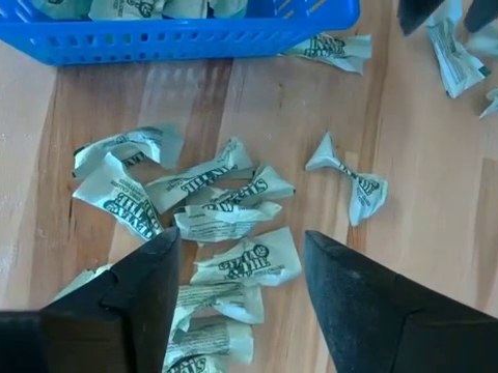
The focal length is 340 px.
[request] When packing items in order from the camera's right side to its left side, would the gripper be packed after the paper packet located at x=369, y=184?
[reply] Yes
[request] To drag the paper packet located at x=369, y=184 toward the middle of the image, which side of it do you hold, right or left?
[reply] Left
